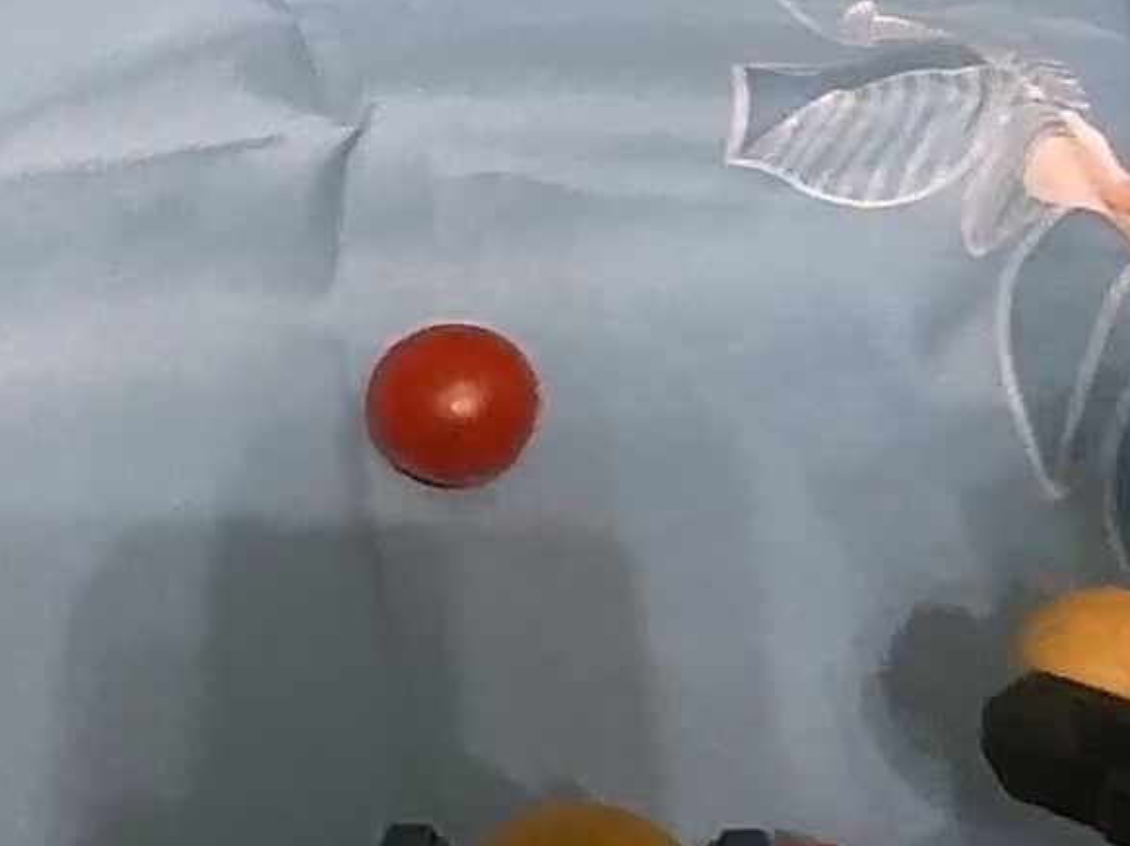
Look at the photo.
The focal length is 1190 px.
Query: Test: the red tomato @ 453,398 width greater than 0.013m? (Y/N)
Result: Y.
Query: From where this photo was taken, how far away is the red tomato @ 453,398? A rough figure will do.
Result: 19cm from the camera.
